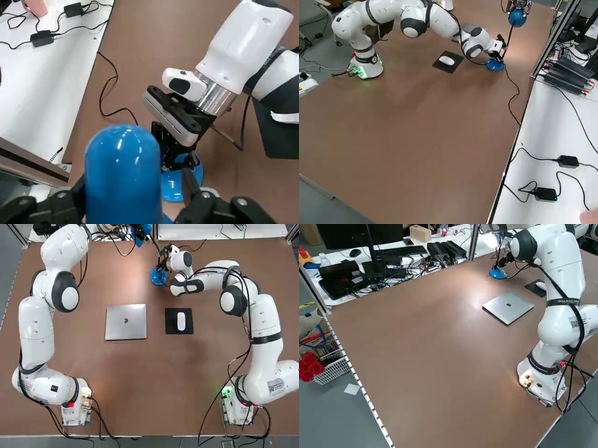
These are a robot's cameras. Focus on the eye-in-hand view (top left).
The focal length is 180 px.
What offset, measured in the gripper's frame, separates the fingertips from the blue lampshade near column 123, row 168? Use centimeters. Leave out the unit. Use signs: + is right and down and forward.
-0.7, -2.4, -4.5
